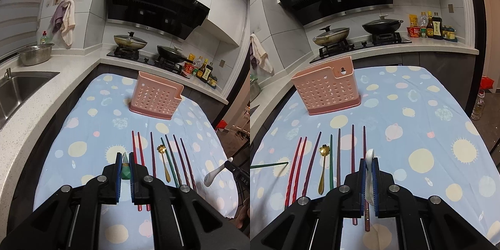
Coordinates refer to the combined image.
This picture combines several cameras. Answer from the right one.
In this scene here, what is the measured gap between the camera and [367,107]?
39.2 cm

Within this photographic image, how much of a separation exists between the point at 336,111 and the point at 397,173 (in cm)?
27.2

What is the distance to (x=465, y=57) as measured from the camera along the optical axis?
0.737 meters

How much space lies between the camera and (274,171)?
262 millimetres

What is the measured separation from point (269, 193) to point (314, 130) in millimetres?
226

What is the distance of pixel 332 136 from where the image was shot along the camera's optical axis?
327 mm

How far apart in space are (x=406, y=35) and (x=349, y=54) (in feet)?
2.445

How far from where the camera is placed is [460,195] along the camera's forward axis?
175 mm

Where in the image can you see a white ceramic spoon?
(369, 174)

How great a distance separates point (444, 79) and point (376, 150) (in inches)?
35.31

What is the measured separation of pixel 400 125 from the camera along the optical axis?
1.050 feet

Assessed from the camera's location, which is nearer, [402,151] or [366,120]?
[402,151]

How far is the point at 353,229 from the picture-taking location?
165mm

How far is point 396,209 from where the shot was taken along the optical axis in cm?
5.9

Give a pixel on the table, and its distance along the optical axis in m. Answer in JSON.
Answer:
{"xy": [421, 136], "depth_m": 0.286}

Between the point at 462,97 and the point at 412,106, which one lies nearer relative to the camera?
the point at 412,106

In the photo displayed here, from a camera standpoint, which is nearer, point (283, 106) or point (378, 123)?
point (378, 123)

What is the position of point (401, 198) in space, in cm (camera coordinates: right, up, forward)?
(1.5, -3.9, 6.3)

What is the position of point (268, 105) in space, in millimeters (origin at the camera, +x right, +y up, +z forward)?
(-482, 93, 456)
